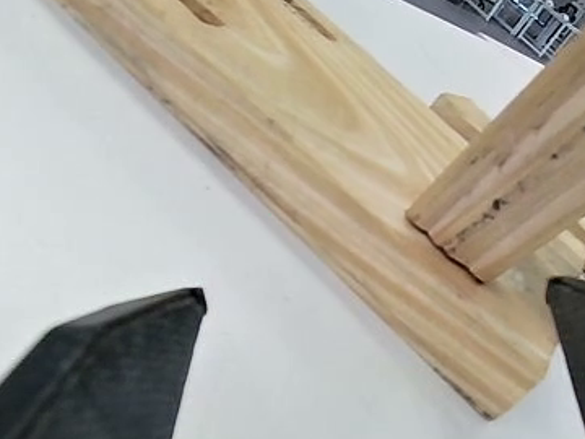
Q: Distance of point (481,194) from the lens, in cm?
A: 16.3 cm
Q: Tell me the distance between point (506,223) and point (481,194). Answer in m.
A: 0.013 m
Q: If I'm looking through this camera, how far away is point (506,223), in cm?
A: 16.0 cm
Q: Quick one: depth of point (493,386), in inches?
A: 6.1 in
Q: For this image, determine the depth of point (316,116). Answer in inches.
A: 8.0 in
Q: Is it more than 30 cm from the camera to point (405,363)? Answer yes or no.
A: No
